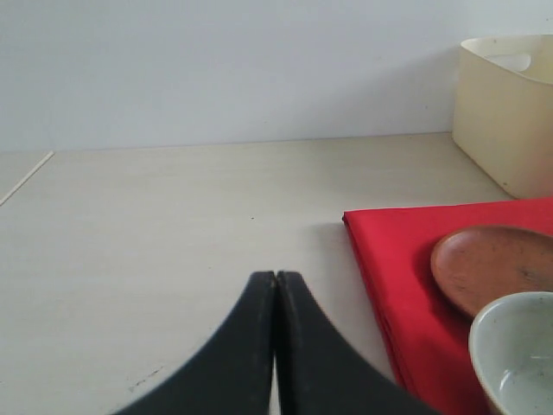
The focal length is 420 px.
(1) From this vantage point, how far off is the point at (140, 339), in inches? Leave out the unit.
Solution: 13.6
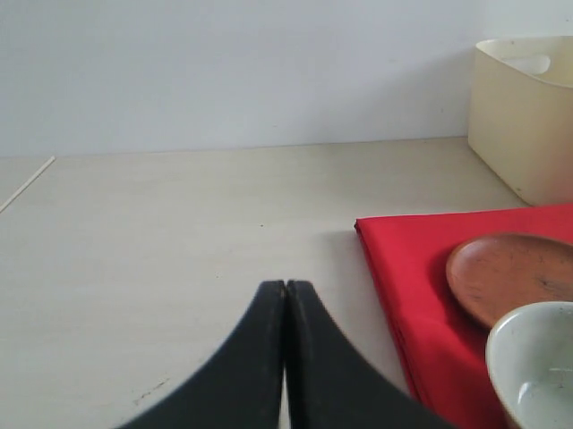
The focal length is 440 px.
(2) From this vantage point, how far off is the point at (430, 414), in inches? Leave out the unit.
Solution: 2.5
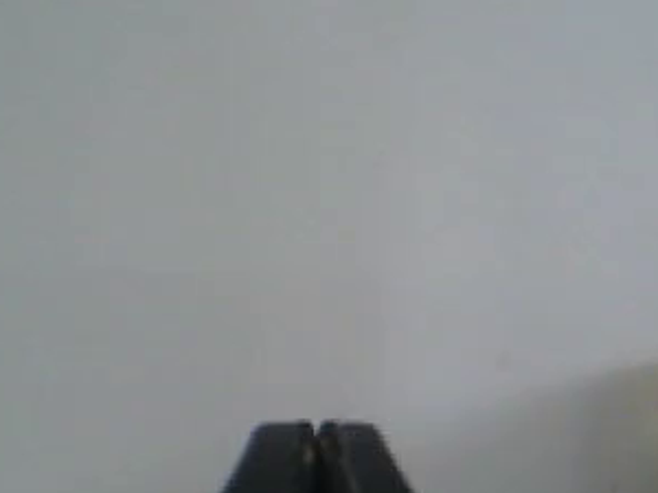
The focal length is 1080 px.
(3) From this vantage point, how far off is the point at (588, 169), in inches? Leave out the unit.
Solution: 26.5
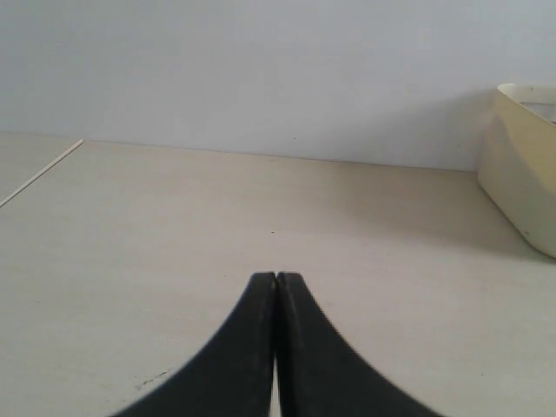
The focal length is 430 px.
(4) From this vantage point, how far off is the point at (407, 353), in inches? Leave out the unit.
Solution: 14.2
